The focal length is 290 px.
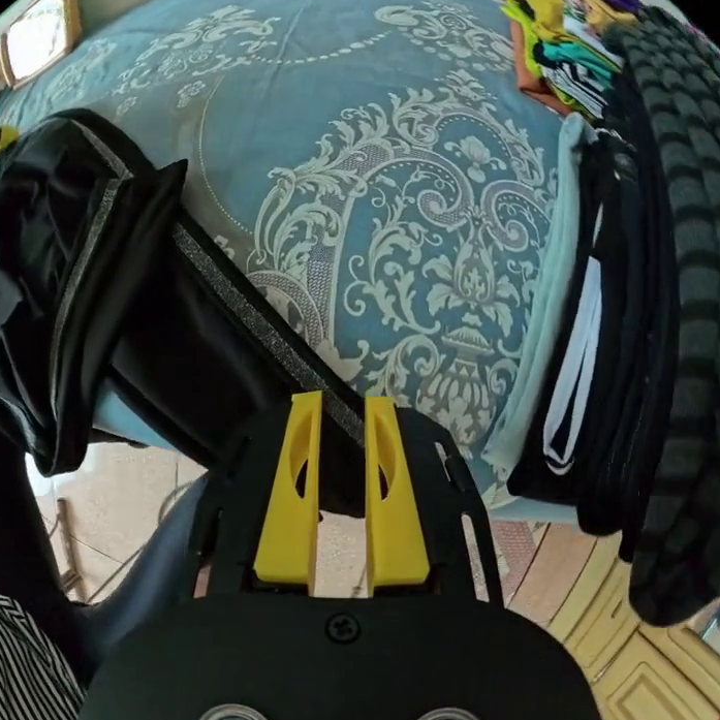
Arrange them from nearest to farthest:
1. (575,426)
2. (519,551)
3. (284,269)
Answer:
(575,426)
(284,269)
(519,551)

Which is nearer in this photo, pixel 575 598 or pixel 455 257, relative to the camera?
pixel 455 257

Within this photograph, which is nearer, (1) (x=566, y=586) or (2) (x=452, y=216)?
(2) (x=452, y=216)

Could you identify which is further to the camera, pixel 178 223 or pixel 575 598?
pixel 575 598

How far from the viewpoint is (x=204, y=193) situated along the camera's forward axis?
20.6 centimetres

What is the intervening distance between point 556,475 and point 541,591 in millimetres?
1114

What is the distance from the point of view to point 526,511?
21.8 cm

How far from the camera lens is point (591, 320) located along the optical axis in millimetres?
154

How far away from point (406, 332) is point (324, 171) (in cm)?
14.7

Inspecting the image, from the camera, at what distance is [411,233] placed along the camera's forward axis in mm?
214

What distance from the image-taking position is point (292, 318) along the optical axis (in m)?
0.201

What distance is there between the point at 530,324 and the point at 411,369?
0.108m

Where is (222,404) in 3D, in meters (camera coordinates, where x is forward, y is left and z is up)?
(0.192, 0.098, -0.029)

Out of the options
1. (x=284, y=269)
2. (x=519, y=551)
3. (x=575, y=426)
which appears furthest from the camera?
(x=519, y=551)

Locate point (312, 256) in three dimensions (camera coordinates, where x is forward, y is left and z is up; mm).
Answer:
(206, 34, 76)

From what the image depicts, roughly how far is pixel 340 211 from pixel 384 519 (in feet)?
0.699

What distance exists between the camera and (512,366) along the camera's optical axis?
0.215 m

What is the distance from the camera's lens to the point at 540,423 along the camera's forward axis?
0.559ft

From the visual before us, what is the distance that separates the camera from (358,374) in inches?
7.93

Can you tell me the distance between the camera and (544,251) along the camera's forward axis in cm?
22.6

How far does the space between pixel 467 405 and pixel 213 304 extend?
0.202 metres

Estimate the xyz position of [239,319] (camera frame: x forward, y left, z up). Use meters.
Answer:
(0.197, 0.085, 0.031)

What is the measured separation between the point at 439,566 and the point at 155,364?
226mm
